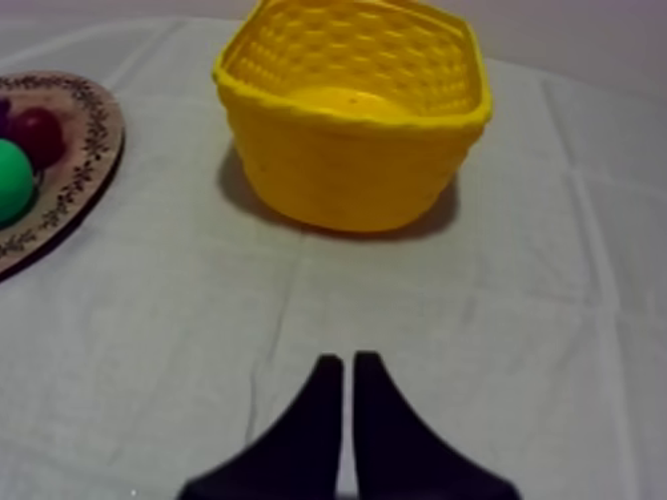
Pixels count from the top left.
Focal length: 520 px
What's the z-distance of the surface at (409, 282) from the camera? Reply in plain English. The z-distance from the camera to the surface at (409, 282) is 338 mm.
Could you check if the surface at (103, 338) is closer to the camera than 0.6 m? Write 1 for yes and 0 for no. 1
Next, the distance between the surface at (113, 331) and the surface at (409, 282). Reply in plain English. The vector from the surface at (113, 331) to the surface at (409, 282) has a length of 190 mm.
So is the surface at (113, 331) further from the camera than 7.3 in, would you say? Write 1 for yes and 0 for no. 1
